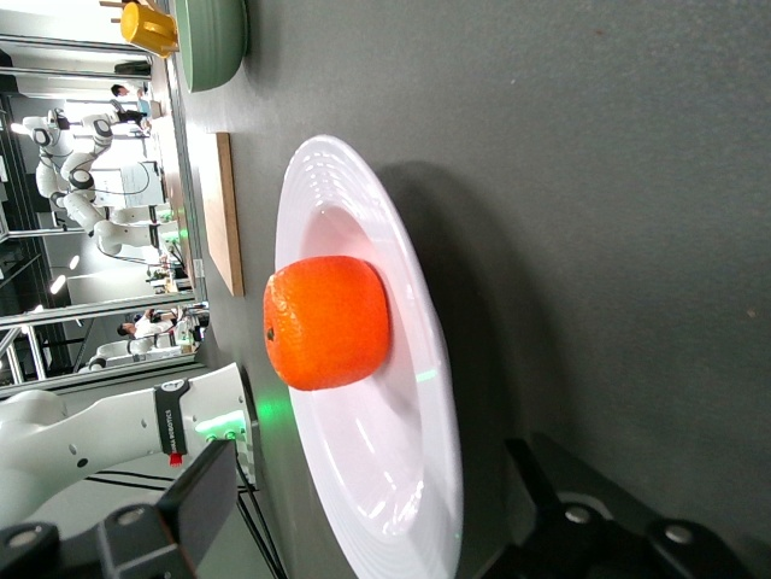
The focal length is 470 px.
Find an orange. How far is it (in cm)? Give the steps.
Location: (328, 321)
Edge pixels: (318, 257), (336, 386)
Size in pixels = √((336 - 318)² + (386 - 257)²) = 130 px
Actual size ≈ 6.3 cm
Depth = focal length × actual size / size in pixels = 470 × 6.3 / 130 = 22.8 cm
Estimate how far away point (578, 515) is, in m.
0.104
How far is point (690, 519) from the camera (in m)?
0.110
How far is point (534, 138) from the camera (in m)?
0.139
